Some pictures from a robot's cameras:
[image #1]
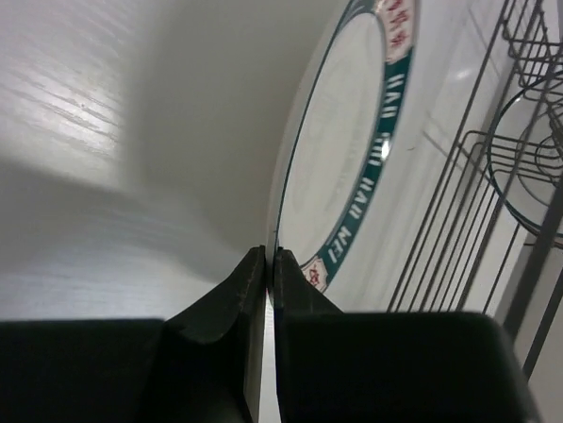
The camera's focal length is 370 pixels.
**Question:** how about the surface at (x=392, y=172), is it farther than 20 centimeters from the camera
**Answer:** Yes.

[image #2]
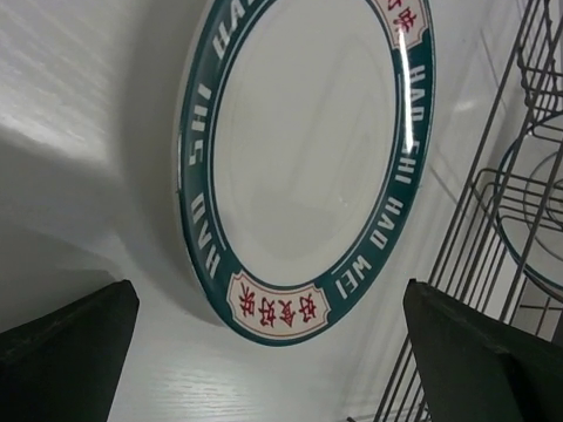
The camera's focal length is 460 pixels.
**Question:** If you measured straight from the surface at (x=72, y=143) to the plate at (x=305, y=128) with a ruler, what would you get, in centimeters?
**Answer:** 10.0 centimeters.

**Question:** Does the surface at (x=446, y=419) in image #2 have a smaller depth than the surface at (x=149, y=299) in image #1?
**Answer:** Yes.

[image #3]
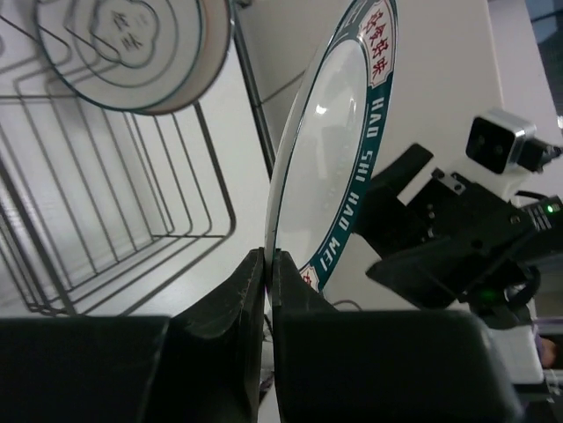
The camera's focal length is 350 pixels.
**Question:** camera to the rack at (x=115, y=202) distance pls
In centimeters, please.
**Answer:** 42.9 centimeters.

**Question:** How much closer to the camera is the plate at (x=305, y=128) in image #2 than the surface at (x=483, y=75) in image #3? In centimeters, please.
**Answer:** 57.4 centimeters.

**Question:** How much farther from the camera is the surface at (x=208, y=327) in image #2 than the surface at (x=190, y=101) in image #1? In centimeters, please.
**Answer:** 3.2 centimeters.

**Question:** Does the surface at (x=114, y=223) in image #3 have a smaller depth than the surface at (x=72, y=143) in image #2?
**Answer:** No.

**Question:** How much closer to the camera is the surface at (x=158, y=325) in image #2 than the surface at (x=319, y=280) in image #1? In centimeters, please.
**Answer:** 6.3 centimeters.

